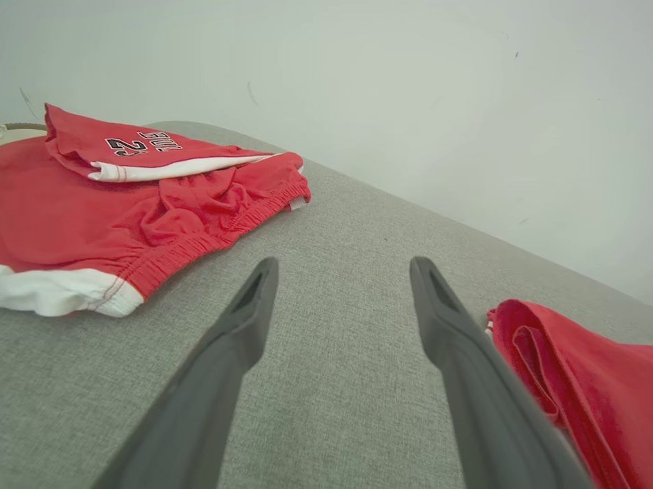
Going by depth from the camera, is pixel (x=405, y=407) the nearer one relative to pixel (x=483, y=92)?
Yes.
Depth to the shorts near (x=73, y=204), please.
20.4 centimeters.
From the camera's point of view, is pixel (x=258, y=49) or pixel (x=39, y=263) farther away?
Pixel (x=258, y=49).
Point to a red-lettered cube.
Not visible.
